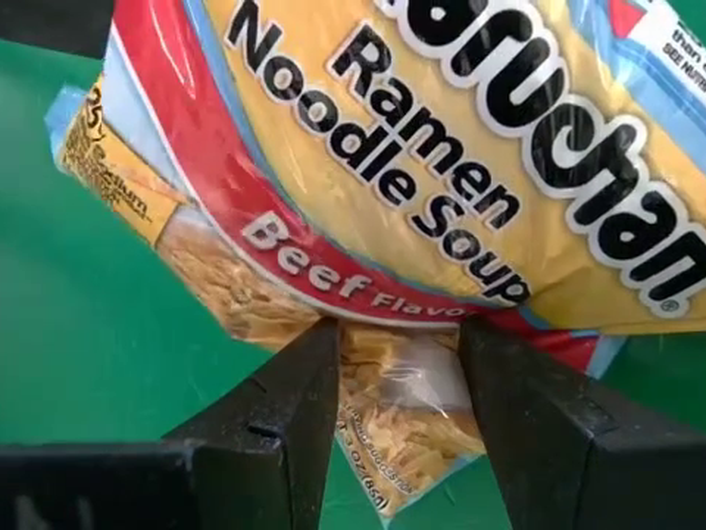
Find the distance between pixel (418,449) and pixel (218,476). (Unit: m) 0.073 metres
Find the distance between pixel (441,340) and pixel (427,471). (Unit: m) 0.029 metres
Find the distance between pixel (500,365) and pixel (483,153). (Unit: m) 0.038 metres
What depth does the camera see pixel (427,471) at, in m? 0.102 metres
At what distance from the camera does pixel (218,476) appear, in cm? 3.7 centimetres
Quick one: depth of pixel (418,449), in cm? 10.1 centimetres
